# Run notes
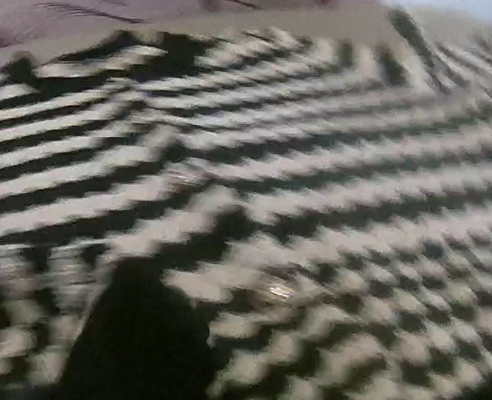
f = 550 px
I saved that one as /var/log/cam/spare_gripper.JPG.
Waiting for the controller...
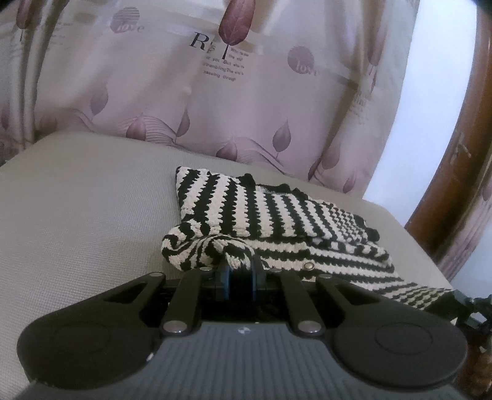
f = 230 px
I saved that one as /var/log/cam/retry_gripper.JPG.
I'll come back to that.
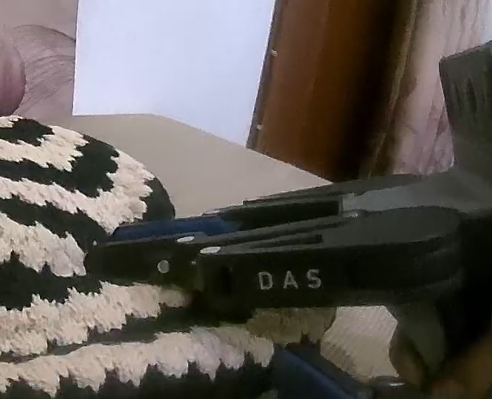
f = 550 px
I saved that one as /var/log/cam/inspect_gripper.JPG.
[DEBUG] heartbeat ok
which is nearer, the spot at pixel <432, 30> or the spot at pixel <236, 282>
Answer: The spot at pixel <236, 282>.
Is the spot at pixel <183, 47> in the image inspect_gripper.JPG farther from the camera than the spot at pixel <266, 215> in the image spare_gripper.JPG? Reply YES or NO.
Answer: YES.
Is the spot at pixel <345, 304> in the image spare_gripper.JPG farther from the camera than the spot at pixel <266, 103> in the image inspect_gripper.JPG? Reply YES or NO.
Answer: NO.
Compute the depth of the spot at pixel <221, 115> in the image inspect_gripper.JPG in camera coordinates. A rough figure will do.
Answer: 85 cm.
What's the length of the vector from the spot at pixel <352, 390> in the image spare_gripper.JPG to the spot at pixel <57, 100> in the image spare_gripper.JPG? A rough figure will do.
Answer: 32 cm.
